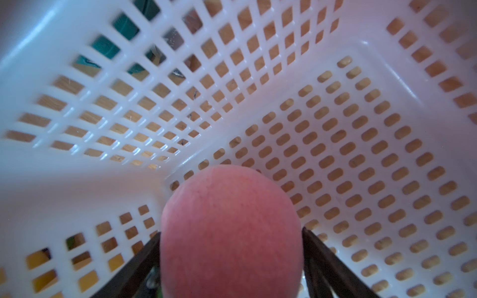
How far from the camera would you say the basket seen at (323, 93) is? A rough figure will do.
about 5 inches
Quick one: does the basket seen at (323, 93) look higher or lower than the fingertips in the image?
higher
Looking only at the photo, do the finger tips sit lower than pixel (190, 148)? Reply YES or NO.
YES
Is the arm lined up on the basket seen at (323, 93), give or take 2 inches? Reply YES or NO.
NO
